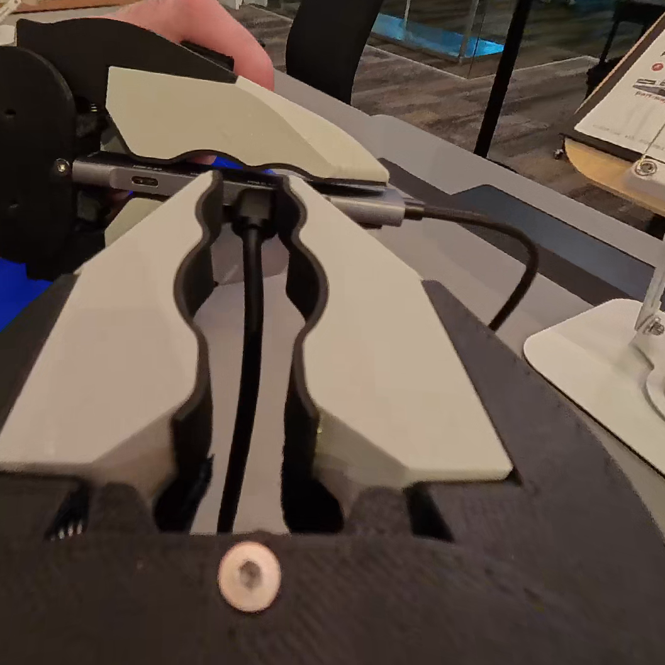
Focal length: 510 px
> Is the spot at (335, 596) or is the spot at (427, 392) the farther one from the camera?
the spot at (427, 392)
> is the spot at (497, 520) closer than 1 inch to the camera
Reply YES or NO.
NO
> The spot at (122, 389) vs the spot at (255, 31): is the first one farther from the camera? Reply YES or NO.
NO
